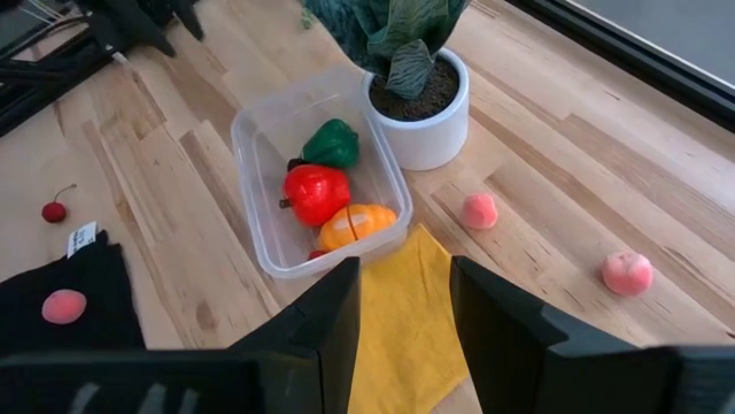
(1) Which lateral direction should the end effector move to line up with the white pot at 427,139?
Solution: right
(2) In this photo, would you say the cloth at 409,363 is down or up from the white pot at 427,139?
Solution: down
